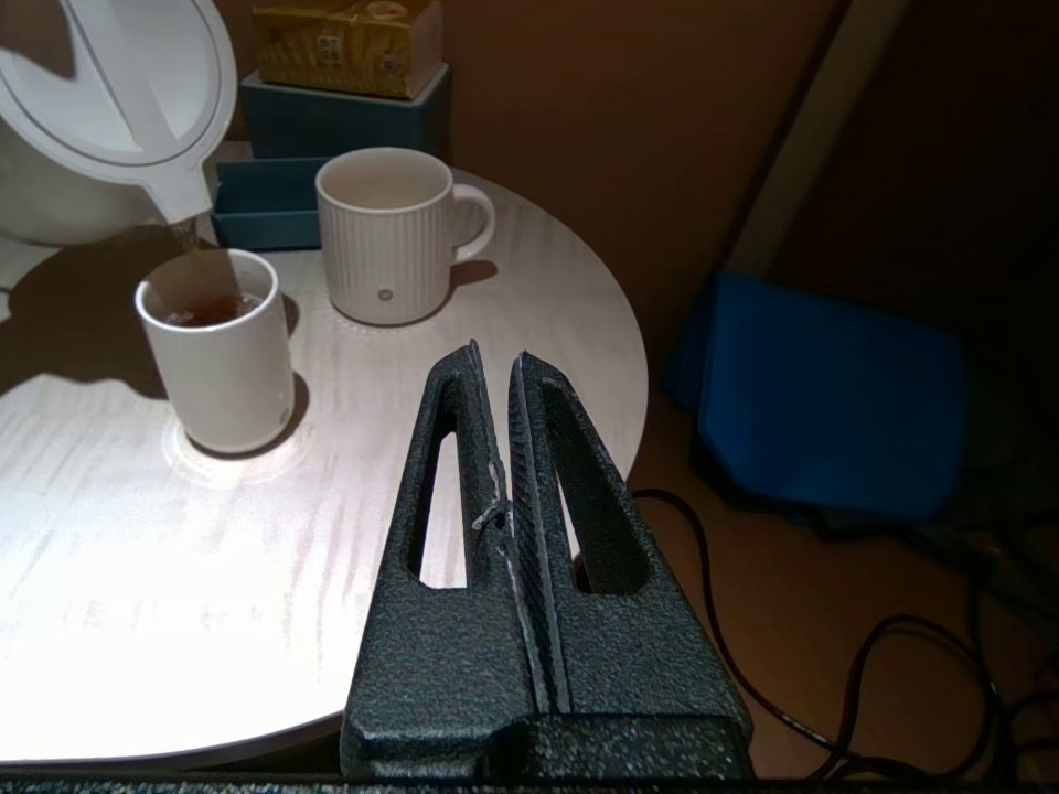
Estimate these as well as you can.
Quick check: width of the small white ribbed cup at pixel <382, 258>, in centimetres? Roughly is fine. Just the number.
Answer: 12
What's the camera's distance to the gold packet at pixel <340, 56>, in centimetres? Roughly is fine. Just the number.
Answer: 56
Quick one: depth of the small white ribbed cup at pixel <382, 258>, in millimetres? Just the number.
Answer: 456
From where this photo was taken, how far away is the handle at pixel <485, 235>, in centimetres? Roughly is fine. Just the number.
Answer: 50
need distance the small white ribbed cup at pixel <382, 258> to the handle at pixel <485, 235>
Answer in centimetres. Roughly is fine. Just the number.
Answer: 9
